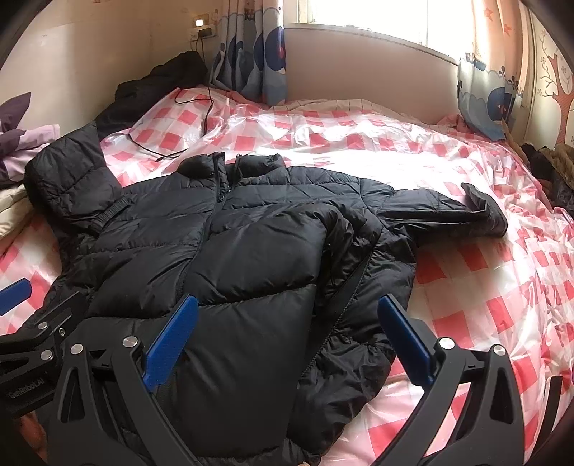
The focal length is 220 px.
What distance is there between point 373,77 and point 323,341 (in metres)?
1.085

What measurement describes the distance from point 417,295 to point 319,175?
300mm

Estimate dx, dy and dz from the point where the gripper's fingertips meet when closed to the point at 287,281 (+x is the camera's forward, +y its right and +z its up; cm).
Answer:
(3.3, 0.0, 0.1)

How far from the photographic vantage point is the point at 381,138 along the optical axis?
0.613 m

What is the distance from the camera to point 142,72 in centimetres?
71.1

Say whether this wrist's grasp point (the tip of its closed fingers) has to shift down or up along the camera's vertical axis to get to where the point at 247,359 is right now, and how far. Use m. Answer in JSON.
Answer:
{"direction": "down", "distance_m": 0.041}

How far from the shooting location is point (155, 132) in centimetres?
57.8

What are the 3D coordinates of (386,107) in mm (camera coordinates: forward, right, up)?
(839, 480, 599)

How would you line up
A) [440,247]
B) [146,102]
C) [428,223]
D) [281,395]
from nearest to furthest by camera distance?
1. [281,395]
2. [428,223]
3. [440,247]
4. [146,102]

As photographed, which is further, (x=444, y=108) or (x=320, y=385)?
(x=444, y=108)

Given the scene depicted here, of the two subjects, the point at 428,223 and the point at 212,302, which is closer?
the point at 212,302

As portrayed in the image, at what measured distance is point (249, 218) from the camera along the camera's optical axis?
272mm

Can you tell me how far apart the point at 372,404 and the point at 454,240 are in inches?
12.18

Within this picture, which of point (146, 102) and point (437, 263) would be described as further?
point (146, 102)

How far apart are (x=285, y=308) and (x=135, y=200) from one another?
0.401 m

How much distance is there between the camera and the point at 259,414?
0.094 meters

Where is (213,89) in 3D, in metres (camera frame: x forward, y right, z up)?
(0.736, -0.296, 0.600)

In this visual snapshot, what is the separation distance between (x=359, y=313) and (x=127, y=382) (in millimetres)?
202

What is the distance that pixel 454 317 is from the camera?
0.718ft

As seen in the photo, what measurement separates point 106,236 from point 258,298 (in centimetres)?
28.3

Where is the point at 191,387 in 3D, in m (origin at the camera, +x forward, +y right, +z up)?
(0.106, -0.060, -0.098)

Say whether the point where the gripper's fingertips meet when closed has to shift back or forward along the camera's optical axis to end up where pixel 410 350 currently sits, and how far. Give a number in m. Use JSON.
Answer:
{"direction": "back", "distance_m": 0.059}

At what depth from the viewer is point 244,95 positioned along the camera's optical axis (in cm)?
83.0

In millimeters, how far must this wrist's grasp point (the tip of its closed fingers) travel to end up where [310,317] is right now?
35

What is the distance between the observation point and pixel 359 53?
70.7 centimetres

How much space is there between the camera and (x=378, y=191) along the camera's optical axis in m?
0.387

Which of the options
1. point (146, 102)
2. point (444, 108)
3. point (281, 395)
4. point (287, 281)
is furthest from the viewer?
point (444, 108)
